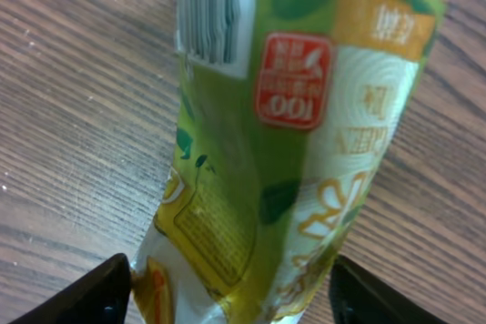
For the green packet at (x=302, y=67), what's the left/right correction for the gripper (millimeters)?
14 millimeters to the right
